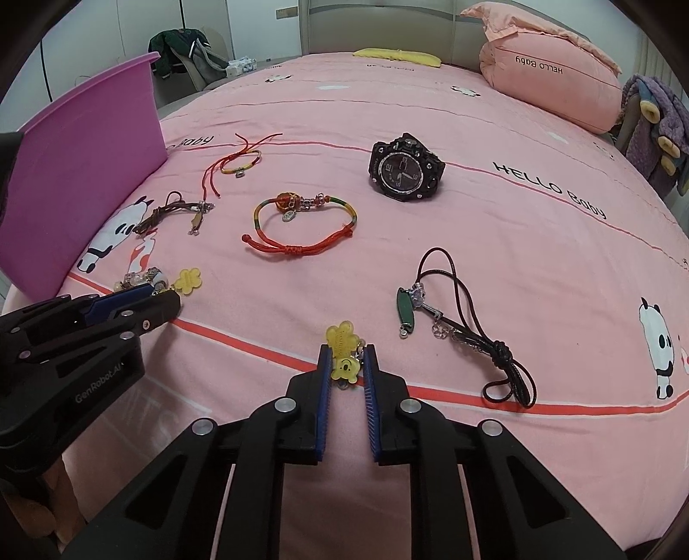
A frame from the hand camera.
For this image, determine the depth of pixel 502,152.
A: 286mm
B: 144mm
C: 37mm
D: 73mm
A
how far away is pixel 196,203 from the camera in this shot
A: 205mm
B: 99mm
A
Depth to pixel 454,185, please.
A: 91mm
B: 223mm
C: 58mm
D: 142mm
B
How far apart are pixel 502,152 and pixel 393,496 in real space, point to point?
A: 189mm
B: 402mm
B
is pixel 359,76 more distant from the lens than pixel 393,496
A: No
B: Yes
B
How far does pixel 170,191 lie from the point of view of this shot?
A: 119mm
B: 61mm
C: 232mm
C
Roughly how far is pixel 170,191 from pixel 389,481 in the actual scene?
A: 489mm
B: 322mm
B
